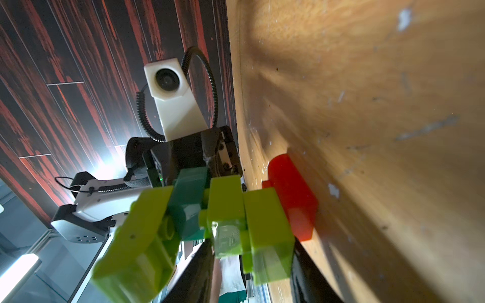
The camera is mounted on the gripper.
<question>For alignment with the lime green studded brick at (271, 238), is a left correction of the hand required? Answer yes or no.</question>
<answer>No.</answer>
